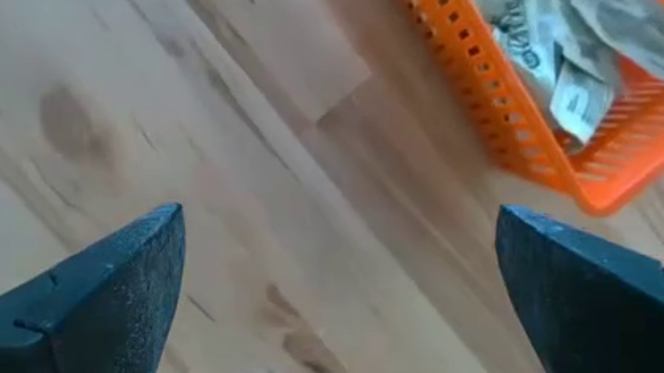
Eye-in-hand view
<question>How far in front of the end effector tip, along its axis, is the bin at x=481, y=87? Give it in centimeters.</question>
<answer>Approx. 9.5 cm.</answer>
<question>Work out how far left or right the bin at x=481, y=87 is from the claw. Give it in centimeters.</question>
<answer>Estimate: 5.9 cm right.</answer>
